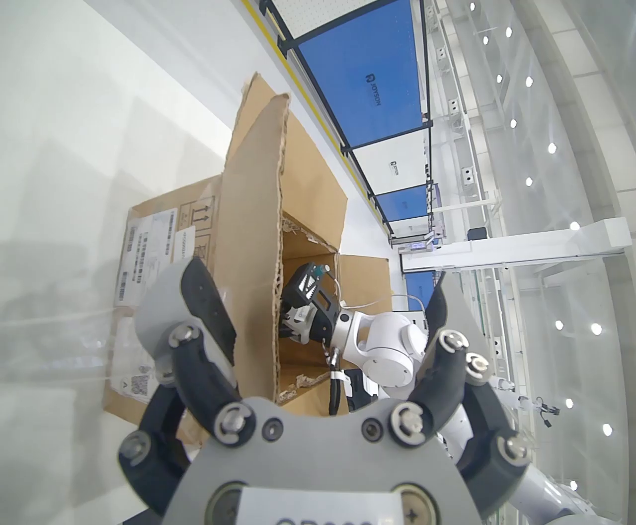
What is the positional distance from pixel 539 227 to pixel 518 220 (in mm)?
512

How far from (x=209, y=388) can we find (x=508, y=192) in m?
8.048

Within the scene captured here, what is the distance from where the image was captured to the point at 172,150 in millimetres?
345

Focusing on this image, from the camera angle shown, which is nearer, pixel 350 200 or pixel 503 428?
pixel 503 428

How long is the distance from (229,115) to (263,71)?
0.653m

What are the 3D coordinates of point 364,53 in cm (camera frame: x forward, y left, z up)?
(197.4, -34.5, 181.0)

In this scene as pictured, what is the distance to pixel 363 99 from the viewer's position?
7.973 ft

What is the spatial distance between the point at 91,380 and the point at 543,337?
8.641 meters

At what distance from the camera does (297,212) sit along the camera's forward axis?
33.2 centimetres

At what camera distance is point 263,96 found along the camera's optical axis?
25.6 cm

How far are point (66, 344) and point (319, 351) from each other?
0.354m

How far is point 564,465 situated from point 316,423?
29.053 feet

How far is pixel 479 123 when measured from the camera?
6220 mm

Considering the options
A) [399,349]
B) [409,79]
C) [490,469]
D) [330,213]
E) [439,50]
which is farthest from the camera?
[439,50]

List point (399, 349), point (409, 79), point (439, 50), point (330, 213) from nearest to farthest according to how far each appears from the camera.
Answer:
point (399, 349) → point (330, 213) → point (409, 79) → point (439, 50)

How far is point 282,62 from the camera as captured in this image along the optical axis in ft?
6.398

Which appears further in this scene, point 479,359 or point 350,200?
point 350,200

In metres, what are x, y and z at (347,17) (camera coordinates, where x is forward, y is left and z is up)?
(1.704, -0.166, 1.872)

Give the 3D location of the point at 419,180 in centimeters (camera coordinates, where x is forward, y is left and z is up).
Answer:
(383.8, -154.3, 133.0)

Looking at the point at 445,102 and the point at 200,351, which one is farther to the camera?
the point at 445,102

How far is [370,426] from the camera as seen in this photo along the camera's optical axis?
0.064 meters

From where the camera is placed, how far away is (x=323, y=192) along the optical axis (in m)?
0.401

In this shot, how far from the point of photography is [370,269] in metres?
0.504
